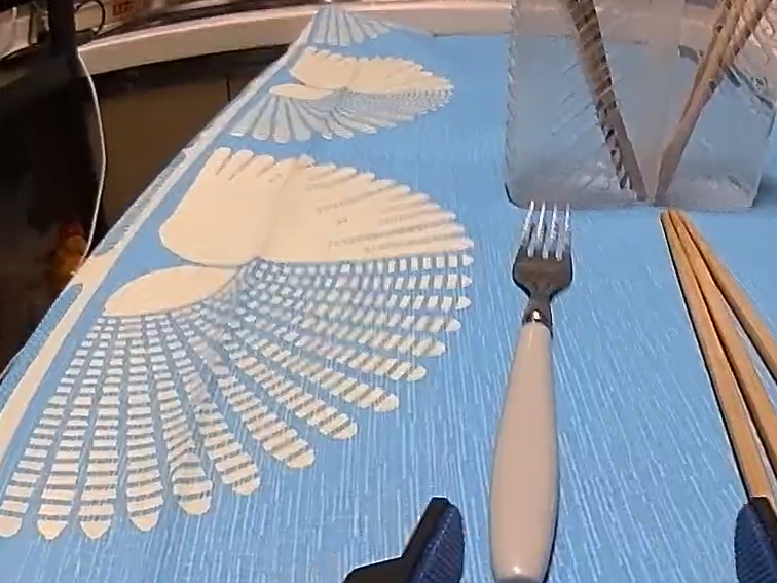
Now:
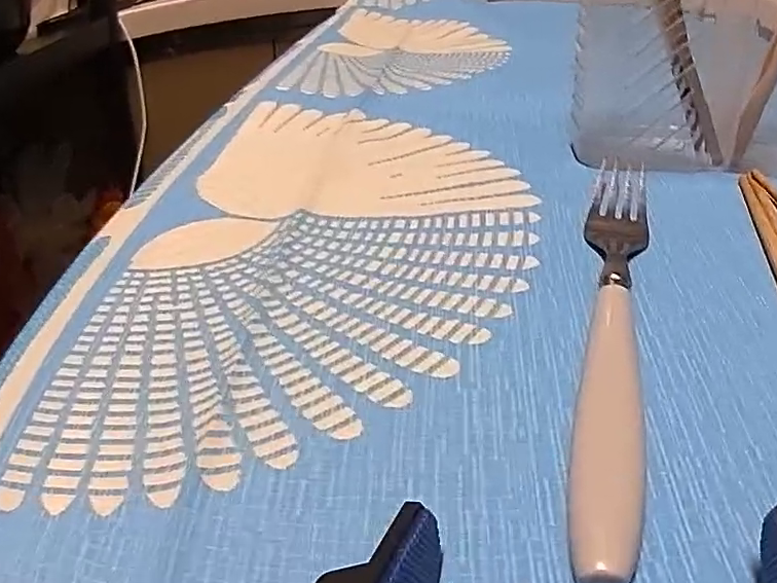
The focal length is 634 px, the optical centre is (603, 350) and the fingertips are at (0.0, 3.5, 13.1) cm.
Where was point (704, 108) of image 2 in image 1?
[628, 148]
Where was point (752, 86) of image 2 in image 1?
[674, 126]
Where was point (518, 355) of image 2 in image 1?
[450, 389]
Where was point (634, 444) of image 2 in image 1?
[548, 466]
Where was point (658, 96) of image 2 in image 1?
[585, 136]
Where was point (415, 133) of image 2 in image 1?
[360, 178]
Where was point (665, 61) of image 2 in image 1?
[590, 106]
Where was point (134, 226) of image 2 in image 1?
[104, 274]
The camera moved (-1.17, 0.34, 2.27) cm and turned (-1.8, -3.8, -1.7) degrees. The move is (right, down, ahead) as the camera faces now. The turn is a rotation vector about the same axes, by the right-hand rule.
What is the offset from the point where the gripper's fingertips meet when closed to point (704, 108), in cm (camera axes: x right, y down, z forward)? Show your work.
In image 1: (628, 148)
Lens distortion: too large to triangulate
Estimated depth ≈ 29.0 cm
Right of the camera ≈ 4.9 cm
Down from the camera ≈ -11.8 cm
From the fingertips = (right, down, depth) - fingertips = (4.9, -11.8, 29.0) - (0.0, 3.5, 13.1) = (4.9, -15.3, 15.9) cm
If I closed now, would that point be between the fingertips? no
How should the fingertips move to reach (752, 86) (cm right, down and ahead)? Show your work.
In image 1: (674, 126)
Lens distortion: too large to triangulate
Estimated depth ≈ 28.6 cm
Right of the camera ≈ 7.3 cm
Down from the camera ≈ -12.9 cm
From the fingertips = (right, down, depth) - fingertips = (7.3, -12.9, 28.6) - (0.0, 3.5, 13.1) = (7.3, -16.4, 15.5) cm
If I closed now, would that point be between the fingertips? no
